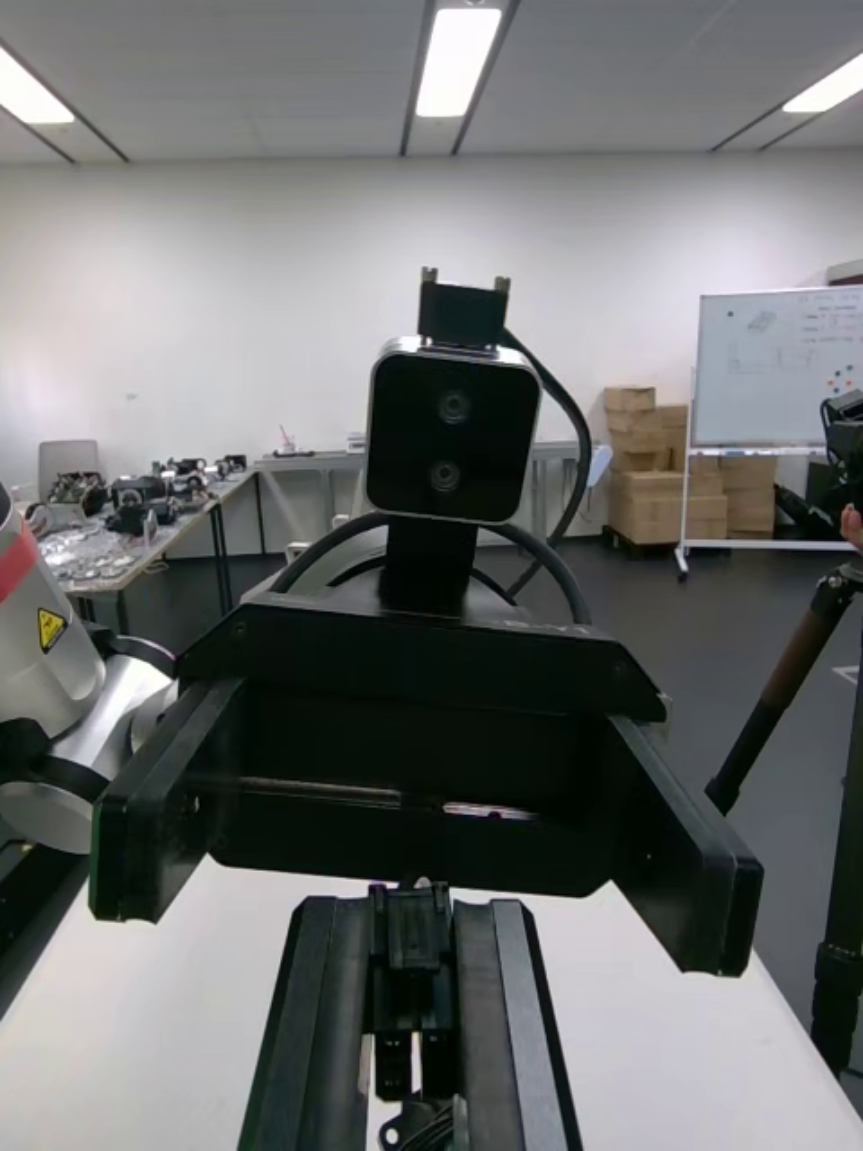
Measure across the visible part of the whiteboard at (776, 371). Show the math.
Actual span ≈ 88.2 cm
Edges: (776, 292), (776, 445)
Apparent span = 445 - 292 = 153 px
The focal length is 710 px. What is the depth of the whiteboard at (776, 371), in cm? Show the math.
Distance = focal length × actual span / apparent span = 710 × 88.2 / 153 = 409.3 cm
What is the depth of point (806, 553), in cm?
480.4
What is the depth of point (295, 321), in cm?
465.3
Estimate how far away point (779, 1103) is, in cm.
55.2
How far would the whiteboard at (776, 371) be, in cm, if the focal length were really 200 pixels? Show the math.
Distance = focal length × actual span / apparent span = 200 × 88.2 / 153 = 115.3 cm
